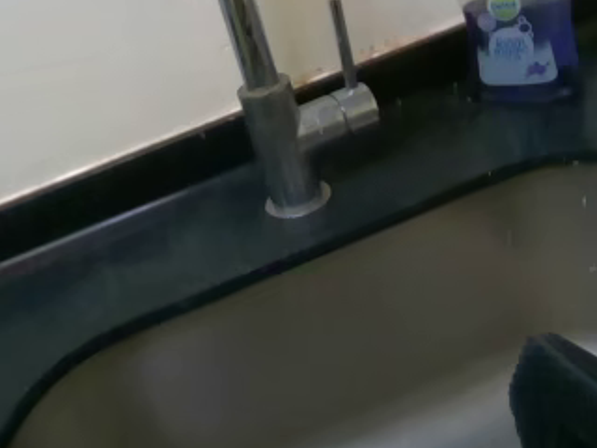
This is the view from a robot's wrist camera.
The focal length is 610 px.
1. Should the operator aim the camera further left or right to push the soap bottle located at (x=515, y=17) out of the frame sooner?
Left.
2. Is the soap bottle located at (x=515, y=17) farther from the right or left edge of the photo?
Left.
